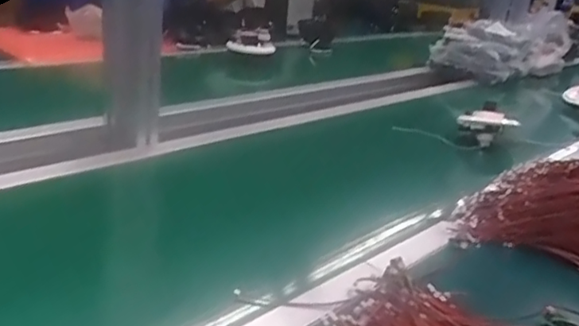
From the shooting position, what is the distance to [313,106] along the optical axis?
5.610 feet

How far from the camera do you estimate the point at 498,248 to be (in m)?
0.765

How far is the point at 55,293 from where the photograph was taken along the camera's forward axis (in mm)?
1131

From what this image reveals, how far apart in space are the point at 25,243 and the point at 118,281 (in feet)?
0.599

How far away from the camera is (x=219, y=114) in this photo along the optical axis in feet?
5.822

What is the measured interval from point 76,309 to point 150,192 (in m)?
0.280

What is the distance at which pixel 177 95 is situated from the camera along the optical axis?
70.58 inches

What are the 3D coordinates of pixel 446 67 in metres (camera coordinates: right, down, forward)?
(0.466, -0.284, 1.765)

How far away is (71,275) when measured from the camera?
1127mm

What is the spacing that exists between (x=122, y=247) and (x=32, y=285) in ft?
0.586

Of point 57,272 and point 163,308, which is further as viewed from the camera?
point 163,308

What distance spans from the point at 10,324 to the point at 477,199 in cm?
87.9

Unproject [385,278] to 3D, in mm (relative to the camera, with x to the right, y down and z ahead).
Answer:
(105, 126, 649)

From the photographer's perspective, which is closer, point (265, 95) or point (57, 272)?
point (57, 272)

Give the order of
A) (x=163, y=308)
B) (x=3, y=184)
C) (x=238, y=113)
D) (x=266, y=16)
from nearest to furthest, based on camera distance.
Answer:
(x=3, y=184) < (x=163, y=308) < (x=238, y=113) < (x=266, y=16)

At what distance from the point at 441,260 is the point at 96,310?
70.6cm

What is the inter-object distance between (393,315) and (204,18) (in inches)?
50.76

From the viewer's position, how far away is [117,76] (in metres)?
0.937

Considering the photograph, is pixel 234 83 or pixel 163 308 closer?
pixel 163 308

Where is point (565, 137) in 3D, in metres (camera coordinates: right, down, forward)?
(0.740, -0.067, 1.593)

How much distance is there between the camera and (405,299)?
619 millimetres

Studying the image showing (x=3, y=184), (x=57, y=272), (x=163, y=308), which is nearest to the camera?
(x=3, y=184)

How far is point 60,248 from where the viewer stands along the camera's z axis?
111.0cm
